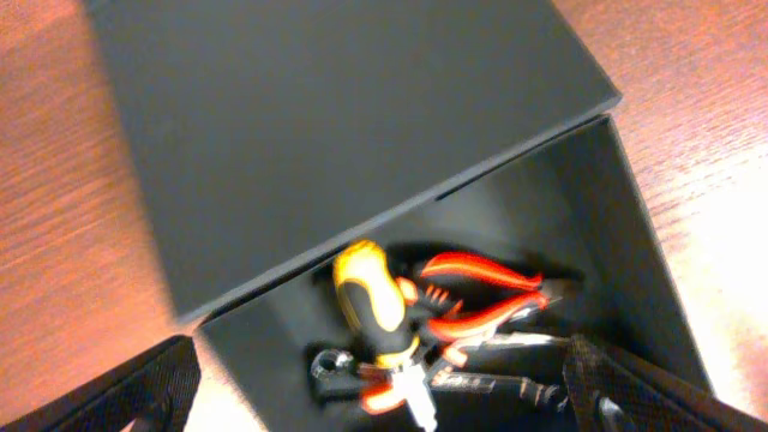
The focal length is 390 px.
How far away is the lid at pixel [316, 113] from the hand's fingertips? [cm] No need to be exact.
11
